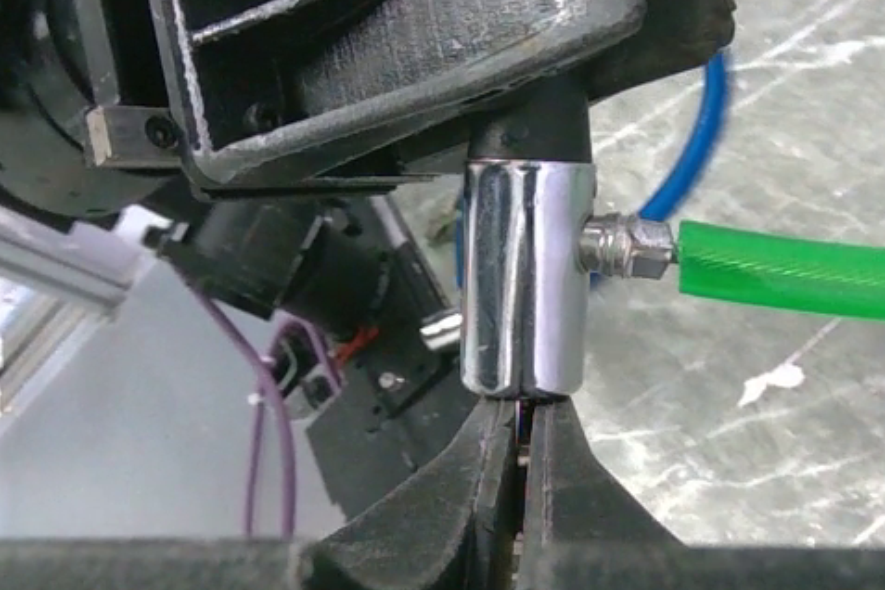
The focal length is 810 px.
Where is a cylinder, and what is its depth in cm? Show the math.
Location: (531, 195)
Endpoints: (520, 397), (531, 161)
Apparent size = √((531 − 520)² + (397 − 161)²) = 236 px
Actual size ≈ 3.8 cm
Depth = focal length × actual size / apparent size = 810 × 3.8 / 236 = 13.0 cm
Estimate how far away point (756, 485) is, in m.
0.358
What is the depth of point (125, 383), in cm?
70.4
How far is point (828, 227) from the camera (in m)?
0.385
